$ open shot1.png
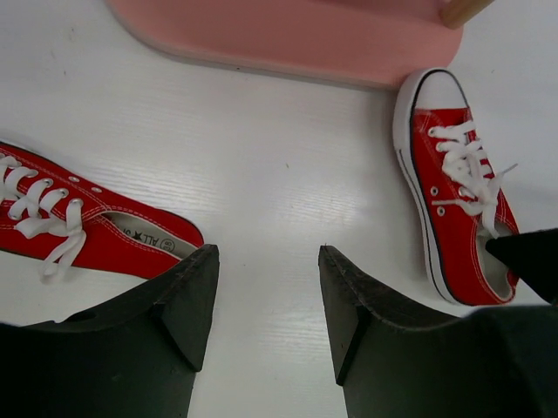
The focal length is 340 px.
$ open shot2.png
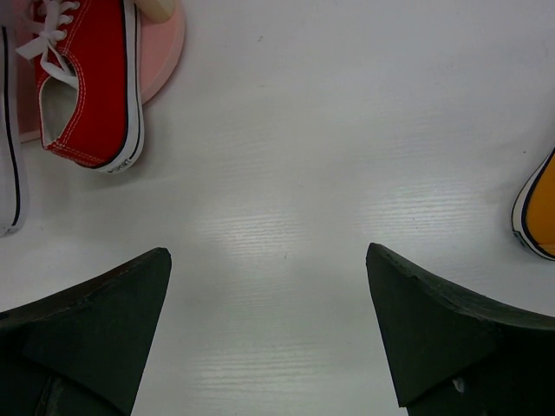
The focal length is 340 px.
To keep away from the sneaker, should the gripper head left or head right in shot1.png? Left
